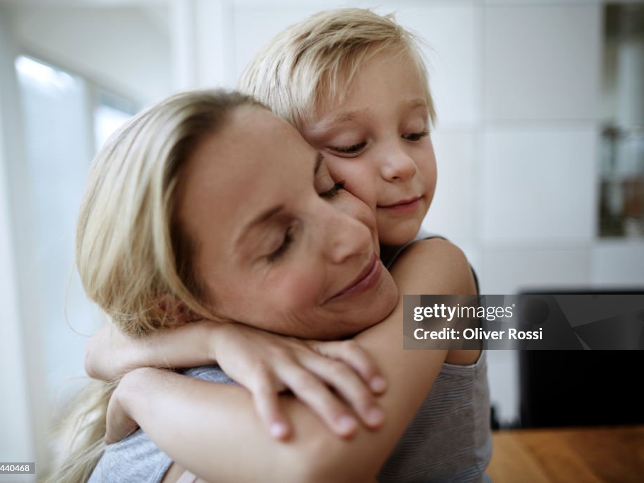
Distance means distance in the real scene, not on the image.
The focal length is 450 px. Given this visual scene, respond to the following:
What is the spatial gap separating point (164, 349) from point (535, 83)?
1.49 meters

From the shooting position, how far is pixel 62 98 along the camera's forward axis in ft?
6.19

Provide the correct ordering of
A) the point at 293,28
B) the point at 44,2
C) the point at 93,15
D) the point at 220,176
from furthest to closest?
1. the point at 93,15
2. the point at 44,2
3. the point at 293,28
4. the point at 220,176

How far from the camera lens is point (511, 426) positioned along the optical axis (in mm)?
929

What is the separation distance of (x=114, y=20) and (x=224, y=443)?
2.44 metres

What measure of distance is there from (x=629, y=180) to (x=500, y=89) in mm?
501

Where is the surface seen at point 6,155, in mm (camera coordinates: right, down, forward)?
(-934, -255, 1369)

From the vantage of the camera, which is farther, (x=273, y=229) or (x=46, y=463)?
(x=46, y=463)

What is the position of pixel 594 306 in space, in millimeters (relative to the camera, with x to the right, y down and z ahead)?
(283, 67, 466)

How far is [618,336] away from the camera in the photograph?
479mm

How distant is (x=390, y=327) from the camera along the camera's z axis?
0.35 m

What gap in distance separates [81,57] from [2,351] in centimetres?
129

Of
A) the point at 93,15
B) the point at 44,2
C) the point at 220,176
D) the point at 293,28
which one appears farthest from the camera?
the point at 93,15

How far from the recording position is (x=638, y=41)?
58.4 inches

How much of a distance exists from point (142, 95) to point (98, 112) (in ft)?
1.56

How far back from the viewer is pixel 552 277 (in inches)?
61.2

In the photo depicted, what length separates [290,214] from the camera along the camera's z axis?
1.10 feet

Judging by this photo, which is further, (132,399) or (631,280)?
(631,280)

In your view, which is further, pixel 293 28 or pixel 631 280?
pixel 631 280

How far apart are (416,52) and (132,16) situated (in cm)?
233

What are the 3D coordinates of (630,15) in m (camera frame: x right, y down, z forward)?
(0.99, -0.73, 1.44)

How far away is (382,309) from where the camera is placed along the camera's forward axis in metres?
0.37

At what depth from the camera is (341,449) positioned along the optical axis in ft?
0.91
